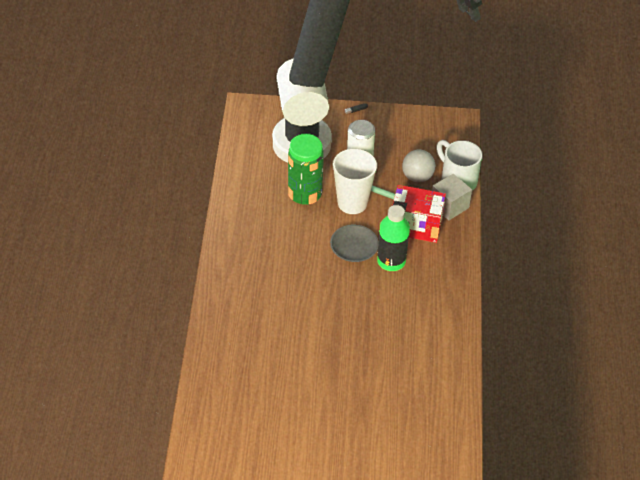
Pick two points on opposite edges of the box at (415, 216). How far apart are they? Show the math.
Physical span ≈ 9.6 cm
Endpoints: (412, 237), (421, 189)
Apparent span = √((421 - 412)² + (237 - 189)²) = 49 px
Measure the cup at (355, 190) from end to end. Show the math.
Physical span ≈ 12.8 cm
Endpoints: (355, 149), (355, 213)
Apparent span = 213 - 149 = 64 px
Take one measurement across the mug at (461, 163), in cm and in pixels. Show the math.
Physical span ≈ 7.4 cm
Endpoints: (442, 160), (479, 167)
Apparent span = √((479 - 442)² + (167 - 160)²) = 38 px
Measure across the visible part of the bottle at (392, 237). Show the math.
Physical span ≈ 5.6 cm
Endpoints: (379, 236), (408, 239)
Apparent span = √((408 - 379)² + (239 - 236)²) = 29 px
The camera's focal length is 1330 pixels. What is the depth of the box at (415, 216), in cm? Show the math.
Distance = focal length · physical span / apparent span = 1330 · 9.6 / 49 = 260.6 cm
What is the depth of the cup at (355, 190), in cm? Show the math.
Distance = focal length · physical span / apparent span = 1330 · 12.8 / 64 = 266.0 cm
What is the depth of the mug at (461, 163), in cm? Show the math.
Distance = focal length · physical span / apparent span = 1330 · 7.4 / 38 = 259.0 cm
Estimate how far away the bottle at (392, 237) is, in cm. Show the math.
Distance = focal length · physical span / apparent span = 1330 · 5.6 / 29 = 256.8 cm
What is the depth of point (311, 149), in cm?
257.3
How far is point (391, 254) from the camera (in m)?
2.52
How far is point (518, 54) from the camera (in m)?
4.04
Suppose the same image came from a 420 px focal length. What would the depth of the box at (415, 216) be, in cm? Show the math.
Distance = focal length · physical span / apparent span = 420 · 9.6 / 49 = 82.3 cm
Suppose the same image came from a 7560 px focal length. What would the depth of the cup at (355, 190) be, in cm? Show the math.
Distance = focal length · physical span / apparent span = 7560 · 12.8 / 64 = 1512.0 cm
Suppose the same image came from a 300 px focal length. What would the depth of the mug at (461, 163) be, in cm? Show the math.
Distance = focal length · physical span / apparent span = 300 · 7.4 / 38 = 58.4 cm
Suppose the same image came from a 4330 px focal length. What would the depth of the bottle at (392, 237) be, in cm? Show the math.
Distance = focal length · physical span / apparent span = 4330 · 5.6 / 29 = 836.1 cm
